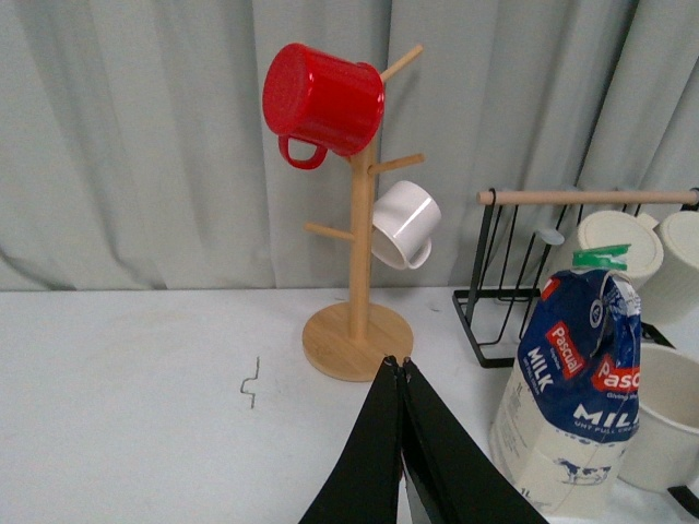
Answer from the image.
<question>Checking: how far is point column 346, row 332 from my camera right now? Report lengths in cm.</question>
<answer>50.2</answer>
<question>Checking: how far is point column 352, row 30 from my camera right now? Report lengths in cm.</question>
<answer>40.1</answer>
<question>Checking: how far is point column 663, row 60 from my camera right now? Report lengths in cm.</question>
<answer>42.5</answer>
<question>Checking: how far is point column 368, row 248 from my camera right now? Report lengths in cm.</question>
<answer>43.1</answer>
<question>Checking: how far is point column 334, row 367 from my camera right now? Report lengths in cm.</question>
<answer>45.6</answer>
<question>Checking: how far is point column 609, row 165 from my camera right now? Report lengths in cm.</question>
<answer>49.6</answer>
